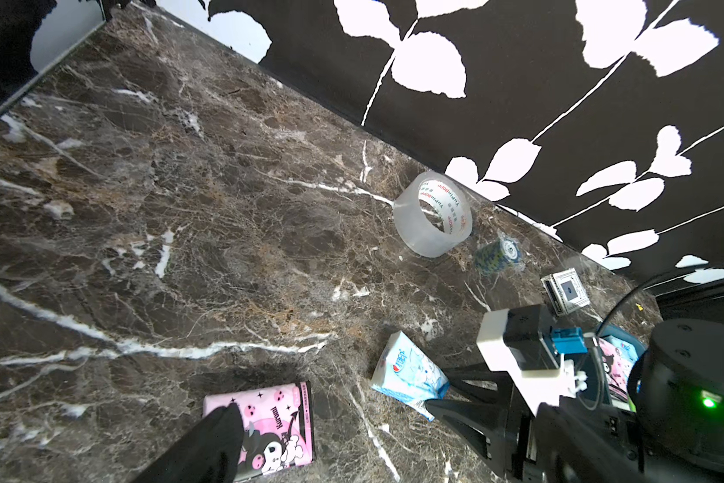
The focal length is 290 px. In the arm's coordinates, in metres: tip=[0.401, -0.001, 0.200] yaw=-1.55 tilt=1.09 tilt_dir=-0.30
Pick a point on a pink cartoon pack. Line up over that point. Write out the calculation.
Pink cartoon pack: pixel (277, 430)
Spot straight below the gripper: (284, 430)
Error right in the image ≈ -0.005 m
Error up in the image ≈ 0.000 m
Image right, in the arm's axes = (cos(yaw), sin(yaw)) = (cos(-1.55), sin(-1.55)) = (0.021, -1.000)
Image up, in the arm's axes = (-sin(yaw), cos(yaw)) = (1.000, 0.021)
Move = error right · image right + error up · image up = -0.005 · (0.021, -1.000) + 0.000 · (1.000, 0.021) = (0.000, 0.005) m
New position = tip + move = (0.401, -0.001) + (0.000, 0.005) = (0.401, 0.004) m
Distance to move = √(0.000² + 0.005²) = 0.005 m
Lined up before moving (within 0.02 m)? 0.005 < 0.02, so yes
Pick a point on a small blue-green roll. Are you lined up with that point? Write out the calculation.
Small blue-green roll: pixel (499, 255)
Spot straight below the gripper: (284, 430)
Error right in the image ≈ 0.246 m
Error up in the image ≈ 0.195 m
Image right, in the arm's axes = (cos(yaw), sin(yaw)) = (cos(-1.55), sin(-1.55)) = (0.021, -1.000)
Image up, in the arm's axes = (-sin(yaw), cos(yaw)) = (1.000, 0.021)
Move = error right · image right + error up · image up = 0.246 · (0.021, -1.000) + 0.195 · (1.000, 0.021) = (0.200, -0.242) m
New position = tip + move = (0.401, -0.001) + (0.200, -0.242) = (0.601, -0.243) m
Distance to move = √(0.200² + (-0.242)²) = 0.314 m
Lined up (within 0.02 m)? 0.314 ≥ 0.02, so no
